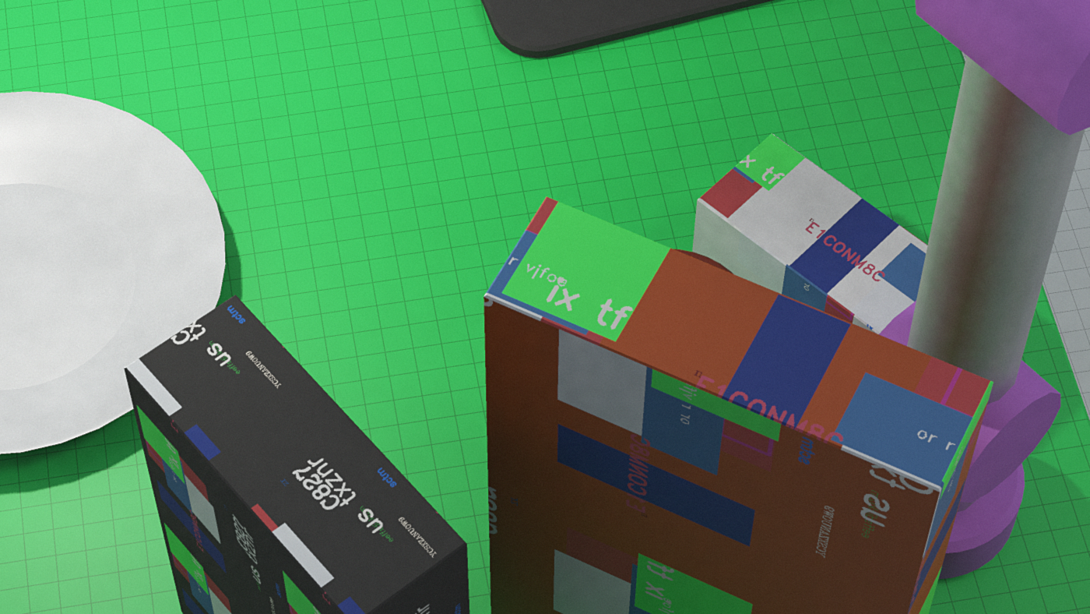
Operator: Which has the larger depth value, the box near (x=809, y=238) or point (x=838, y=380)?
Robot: The box near (x=809, y=238)
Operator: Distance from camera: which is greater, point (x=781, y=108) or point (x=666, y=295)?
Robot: Point (x=781, y=108)
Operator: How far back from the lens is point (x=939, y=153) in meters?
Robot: 1.46m
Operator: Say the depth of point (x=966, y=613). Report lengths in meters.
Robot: 1.31m
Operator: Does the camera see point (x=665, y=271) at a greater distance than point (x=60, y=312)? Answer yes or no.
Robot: No
